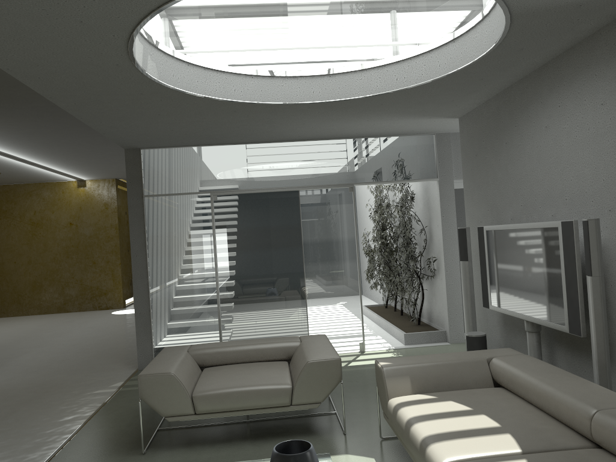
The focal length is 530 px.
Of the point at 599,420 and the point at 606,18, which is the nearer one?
the point at 599,420

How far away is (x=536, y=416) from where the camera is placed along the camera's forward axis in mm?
2870

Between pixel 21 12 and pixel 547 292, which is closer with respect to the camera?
pixel 21 12

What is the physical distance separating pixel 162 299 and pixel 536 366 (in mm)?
4555

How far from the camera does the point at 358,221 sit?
12.8m

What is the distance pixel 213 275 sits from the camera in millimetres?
6585

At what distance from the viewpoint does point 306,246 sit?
6645 millimetres

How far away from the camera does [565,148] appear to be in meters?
3.95

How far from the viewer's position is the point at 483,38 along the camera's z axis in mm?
3795

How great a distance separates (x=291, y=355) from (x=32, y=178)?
10416 millimetres

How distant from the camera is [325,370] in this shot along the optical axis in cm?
391

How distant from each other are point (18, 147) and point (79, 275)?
518 centimetres

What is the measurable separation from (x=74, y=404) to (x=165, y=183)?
271cm

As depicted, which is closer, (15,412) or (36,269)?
(15,412)

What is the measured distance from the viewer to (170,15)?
3473 millimetres

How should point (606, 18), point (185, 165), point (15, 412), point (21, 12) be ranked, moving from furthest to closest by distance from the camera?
point (185, 165)
point (15, 412)
point (606, 18)
point (21, 12)

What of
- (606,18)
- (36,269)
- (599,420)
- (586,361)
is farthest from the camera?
(36,269)

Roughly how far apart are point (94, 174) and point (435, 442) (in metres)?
11.8

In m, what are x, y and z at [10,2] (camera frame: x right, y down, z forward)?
(-1.44, -1.11, 2.58)

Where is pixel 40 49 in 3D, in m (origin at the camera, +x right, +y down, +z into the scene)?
(-1.61, -1.09, 3.20)

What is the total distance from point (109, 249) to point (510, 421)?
483 inches

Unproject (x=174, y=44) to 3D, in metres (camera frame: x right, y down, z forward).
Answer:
(-1.00, -1.39, 3.98)

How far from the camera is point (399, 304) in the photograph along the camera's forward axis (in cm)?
934
